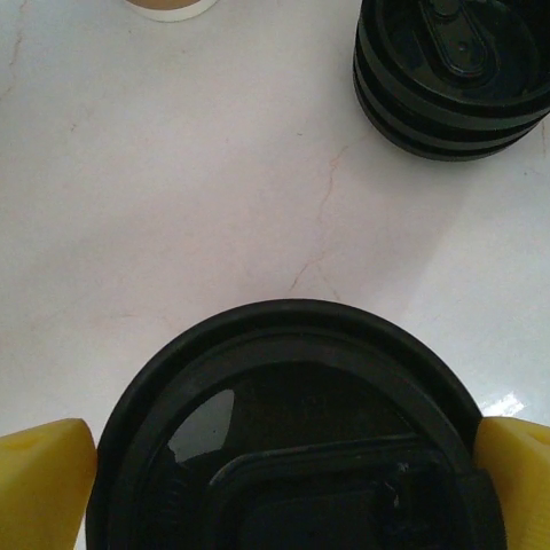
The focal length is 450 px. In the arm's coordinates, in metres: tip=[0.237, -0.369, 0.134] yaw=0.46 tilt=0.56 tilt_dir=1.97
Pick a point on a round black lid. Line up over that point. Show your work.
Round black lid: at (298, 356)
Where the gripper would land: (283, 441)
Gap right in the image ~ 0.004 m
Gap up in the image ~ 0.018 m
Image right, in the arm's axes = (cos(yaw), sin(yaw)) = (cos(0.46), sin(0.46)) = (0.896, 0.444)
Image up, in the arm's axes = (-sin(yaw), cos(yaw)) = (-0.444, 0.896)
Move = gap right * image right + gap up * image up = 0.004 * (0.896, 0.444) + 0.018 * (-0.444, 0.896) = (-0.004, 0.018) m
New position = tip + move = (0.237, -0.369) + (-0.004, 0.018) = (0.233, -0.351) m
Length of the move = sqrt((-0.004)**2 + 0.018**2) = 0.018 m
Lined up before moving (within 0.02 m)? 0.018 < 0.02, so yes
